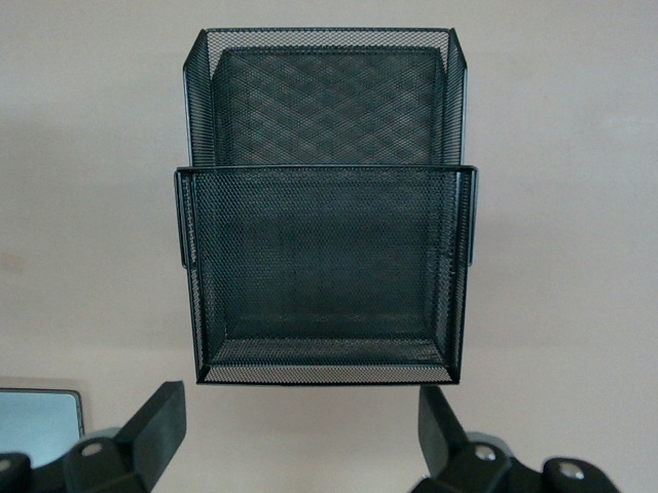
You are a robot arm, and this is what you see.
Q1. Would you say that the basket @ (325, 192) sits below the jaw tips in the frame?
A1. No.

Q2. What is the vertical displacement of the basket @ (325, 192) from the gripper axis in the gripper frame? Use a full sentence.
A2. The up/down move of the end effector in its own frame that lines it up with the basket @ (325, 192) is 89mm up.

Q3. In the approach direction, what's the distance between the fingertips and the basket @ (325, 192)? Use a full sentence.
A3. The remaining forward travel before the fingers are even with the basket @ (325, 192) is 331mm.

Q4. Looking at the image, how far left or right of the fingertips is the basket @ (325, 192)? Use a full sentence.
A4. The left/right gap between the gripper fingers and the basket @ (325, 192) measures 6mm to the right.

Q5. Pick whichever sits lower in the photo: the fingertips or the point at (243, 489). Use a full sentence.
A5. The point at (243, 489) is lower in the photo.

